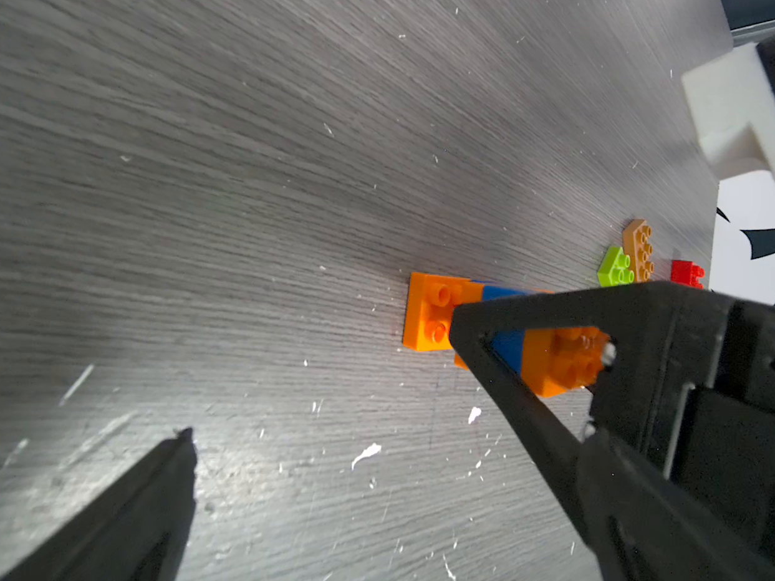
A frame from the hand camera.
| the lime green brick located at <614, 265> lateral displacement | right: 19.1 cm |
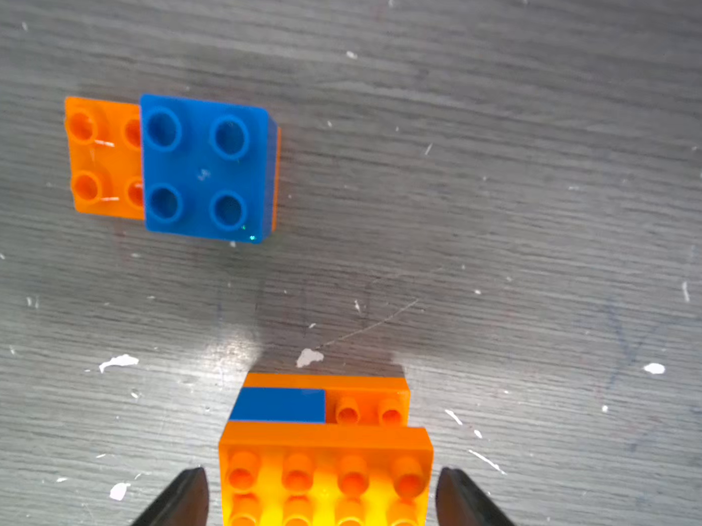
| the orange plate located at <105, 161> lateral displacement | left: 7.1 cm |
